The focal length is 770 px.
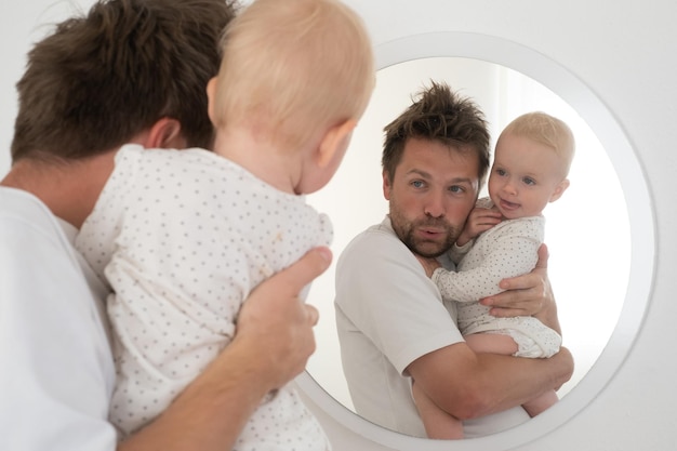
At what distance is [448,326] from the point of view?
144 centimetres

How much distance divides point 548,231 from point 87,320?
92 cm

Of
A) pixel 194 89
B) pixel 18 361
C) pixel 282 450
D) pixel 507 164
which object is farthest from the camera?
pixel 507 164

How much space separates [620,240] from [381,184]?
477mm

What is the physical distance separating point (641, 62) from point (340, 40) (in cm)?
85

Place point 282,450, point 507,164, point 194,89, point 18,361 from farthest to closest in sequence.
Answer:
1. point 507,164
2. point 194,89
3. point 282,450
4. point 18,361

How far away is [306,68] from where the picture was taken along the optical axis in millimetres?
924

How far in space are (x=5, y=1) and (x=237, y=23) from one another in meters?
1.06

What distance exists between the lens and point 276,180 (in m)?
0.98

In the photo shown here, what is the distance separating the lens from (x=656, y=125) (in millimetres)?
1526

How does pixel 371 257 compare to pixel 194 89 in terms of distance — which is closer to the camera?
pixel 194 89

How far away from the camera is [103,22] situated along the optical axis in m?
1.11

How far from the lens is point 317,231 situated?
1029 millimetres

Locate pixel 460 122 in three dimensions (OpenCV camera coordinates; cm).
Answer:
(23, -20, 148)

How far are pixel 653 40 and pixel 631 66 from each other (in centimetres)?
7

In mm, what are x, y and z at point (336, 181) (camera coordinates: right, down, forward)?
(-3, -90, 1561)

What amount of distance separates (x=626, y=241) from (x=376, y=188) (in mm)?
498

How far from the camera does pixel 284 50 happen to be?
923 millimetres

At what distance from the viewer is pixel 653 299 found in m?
1.53

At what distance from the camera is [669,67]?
1.52 m

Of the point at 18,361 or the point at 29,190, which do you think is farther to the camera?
the point at 29,190

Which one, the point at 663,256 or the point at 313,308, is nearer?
the point at 313,308

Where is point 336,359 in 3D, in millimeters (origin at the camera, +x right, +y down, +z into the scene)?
(-3, 272, 1559)
